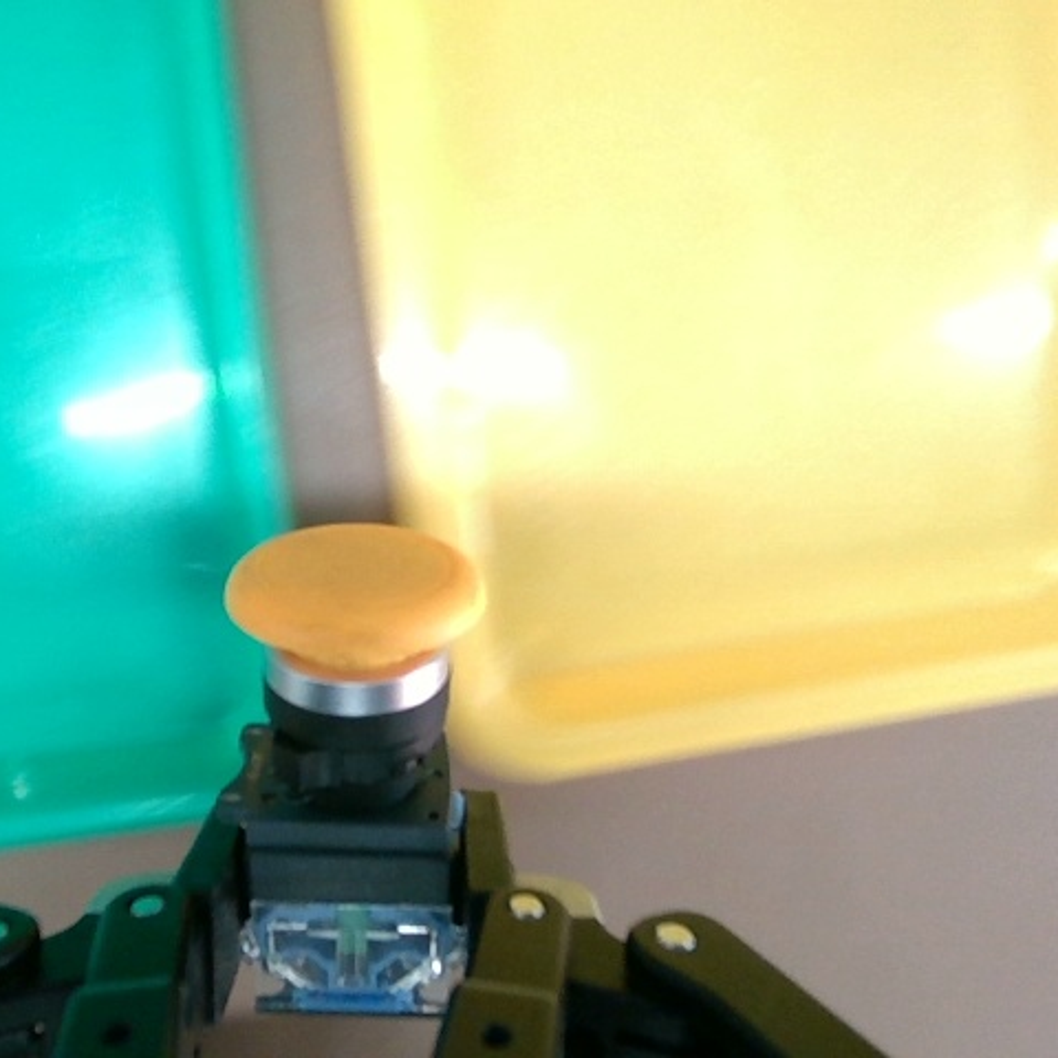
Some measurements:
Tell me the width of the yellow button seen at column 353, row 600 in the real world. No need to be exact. 4 centimeters
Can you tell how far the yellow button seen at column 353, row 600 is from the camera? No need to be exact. 13 centimeters
